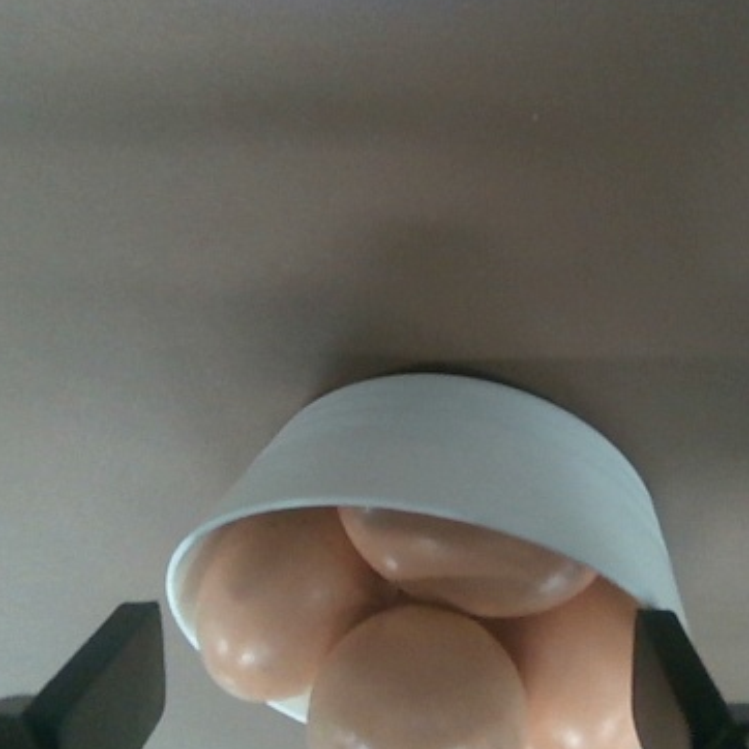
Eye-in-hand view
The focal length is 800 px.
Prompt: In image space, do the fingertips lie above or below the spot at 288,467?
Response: below

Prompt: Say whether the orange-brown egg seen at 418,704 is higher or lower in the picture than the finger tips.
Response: lower

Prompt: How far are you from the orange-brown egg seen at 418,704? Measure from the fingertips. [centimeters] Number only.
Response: 2.0

